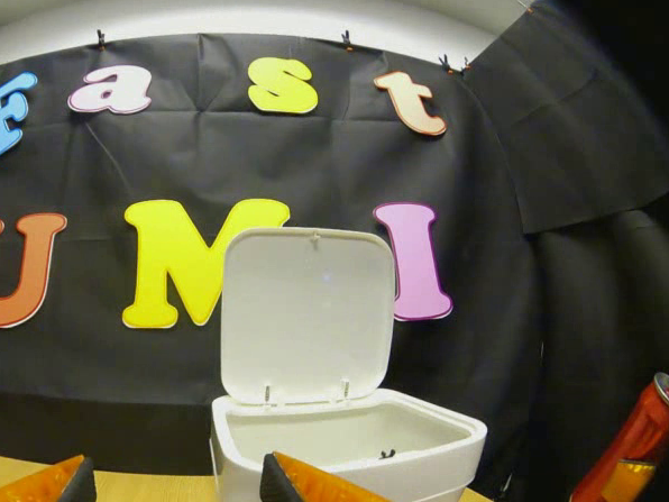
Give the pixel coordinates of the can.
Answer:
[631,449]

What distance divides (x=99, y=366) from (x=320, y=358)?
1.521 feet

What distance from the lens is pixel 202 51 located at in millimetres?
883

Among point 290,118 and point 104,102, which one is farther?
point 290,118

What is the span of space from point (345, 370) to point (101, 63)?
3.439ft

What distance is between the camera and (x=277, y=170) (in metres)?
0.83

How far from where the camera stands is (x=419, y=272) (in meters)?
0.83

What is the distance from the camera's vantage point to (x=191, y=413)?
580 millimetres

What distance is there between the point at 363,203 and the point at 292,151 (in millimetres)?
222

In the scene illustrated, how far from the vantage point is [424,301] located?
0.80 m

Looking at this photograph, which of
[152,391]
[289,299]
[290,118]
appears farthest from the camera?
[290,118]

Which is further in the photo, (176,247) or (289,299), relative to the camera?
(176,247)

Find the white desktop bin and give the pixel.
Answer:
(356, 456)

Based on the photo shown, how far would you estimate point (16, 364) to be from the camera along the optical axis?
447 mm

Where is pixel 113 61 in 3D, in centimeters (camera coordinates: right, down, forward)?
(-52.7, -65.9, 76.2)

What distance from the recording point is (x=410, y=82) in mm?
1101

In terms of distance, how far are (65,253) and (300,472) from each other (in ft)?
2.26

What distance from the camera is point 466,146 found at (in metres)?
0.99

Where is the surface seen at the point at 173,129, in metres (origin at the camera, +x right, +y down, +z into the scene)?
(-0.347, -0.343, 0.756)
